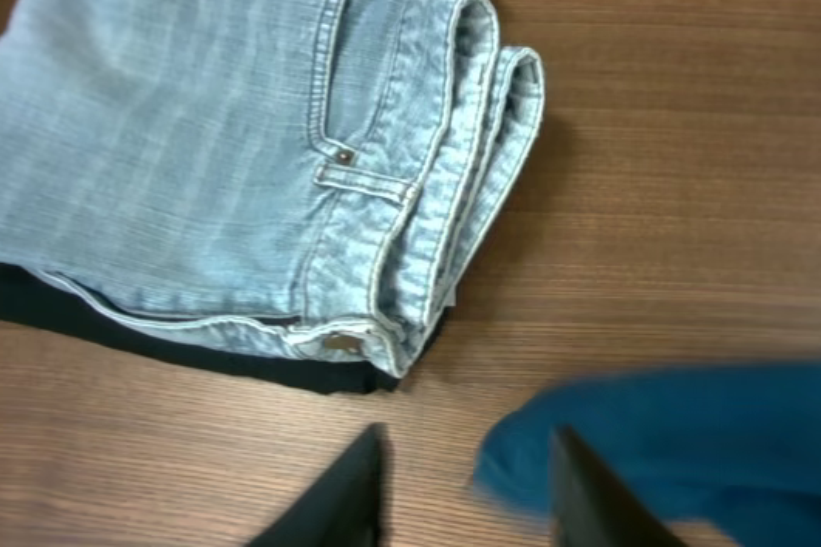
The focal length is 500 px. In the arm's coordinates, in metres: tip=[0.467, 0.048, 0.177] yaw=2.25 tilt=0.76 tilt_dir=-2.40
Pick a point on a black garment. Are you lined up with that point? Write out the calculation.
Black garment: pixel (20, 300)
Spot straight below the gripper: (491, 433)
Offset right in the picture ≈ -0.267 m
Offset up in the picture ≈ 0.070 m
Picture right, in the arm's axes = (cos(yaw), sin(yaw)) = (cos(2.25), sin(2.25)) = (-0.628, 0.778)
Picture up, in the arm's axes = (-sin(yaw), cos(yaw)) = (-0.778, -0.628)
Move = offset right × picture right + offset up × picture up = -0.267 × (-0.628, 0.778) + 0.070 × (-0.778, -0.628) = (0.113, -0.252) m
Target = tip + move = (0.467, 0.048) + (0.113, -0.252) = (0.580, -0.204) m
Distance to move = √(0.113² + (-0.252)²) = 0.276 m
Lined up (within 0.02 m)? 0.276 ≥ 0.02, so no
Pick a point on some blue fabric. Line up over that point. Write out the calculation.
Blue fabric: pixel (807, 453)
Spot straight below the gripper: (491, 433)
Offset right in the picture ≈ 0.167 m
Offset up in the picture ≈ -0.010 m
Picture right, in the arm's axes = (cos(yaw), sin(yaw)) = (cos(2.25), sin(2.25)) = (-0.628, 0.778)
Picture up, in the arm's axes = (-sin(yaw), cos(yaw)) = (-0.778, -0.628)
Move = offset right × picture right + offset up × picture up = 0.167 × (-0.628, 0.778) + (-0.010) × (-0.778, -0.628) = (-0.097, 0.136) m
Target = tip + move = (0.467, 0.048) + (-0.097, 0.136) = (0.370, 0.184) m
Distance to move = √((-0.097)² + 0.136²) = 0.167 m
Lined up to begin with (within 0.02 m)? 0.167 ≥ 0.02, so no
